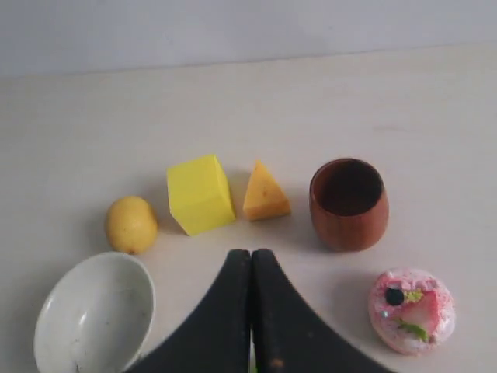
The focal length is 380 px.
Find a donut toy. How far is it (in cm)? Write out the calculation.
Location: (411, 308)
Edges: (411, 269), (411, 354)
Span in the image = 354 - 269 = 85 px
Physical span ≈ 6.8 cm
Distance = focal length · physical span / span in the image = 380 · 6.8 / 85 = 30.4 cm
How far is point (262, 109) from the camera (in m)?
0.55
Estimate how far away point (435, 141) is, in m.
0.45
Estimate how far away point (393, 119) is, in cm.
47.9
